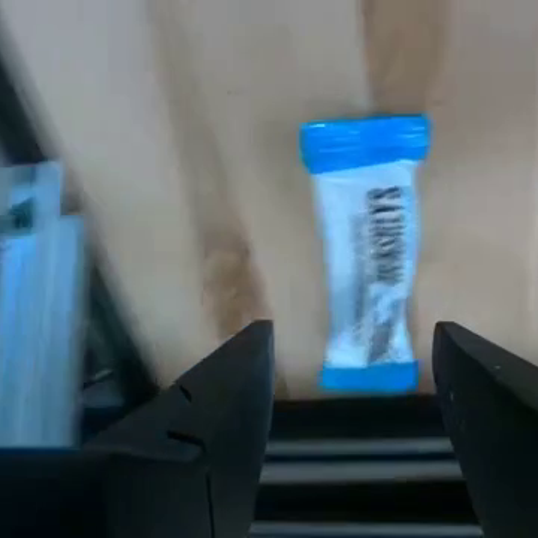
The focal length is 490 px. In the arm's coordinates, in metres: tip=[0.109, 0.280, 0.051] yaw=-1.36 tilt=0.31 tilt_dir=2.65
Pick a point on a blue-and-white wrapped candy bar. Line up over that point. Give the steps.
Blue-and-white wrapped candy bar: pixel (365, 251)
Spot straight below the gripper: (384, 253)
Error right in the image ~ -0.006 m
Error up in the image ~ 0.000 m
Image right, in the arm's axes = (cos(yaw), sin(yaw)) = (cos(-1.36), sin(-1.36)) = (0.209, -0.978)
Image up, in the arm's axes = (-sin(yaw), cos(yaw)) = (0.978, 0.209)
Move = error right * image right + error up * image up = -0.006 * (0.209, -0.978) + 0.000 * (0.978, 0.209) = (-0.001, 0.006) m
Goal = tip + move = (0.109, 0.280) + (-0.001, 0.006) = (0.108, 0.286) m
Distance to move = sqrt((-0.001)**2 + 0.006**2) = 0.006 m
Lined up before the move (within 0.02 m)? 0.006 < 0.02, so yes
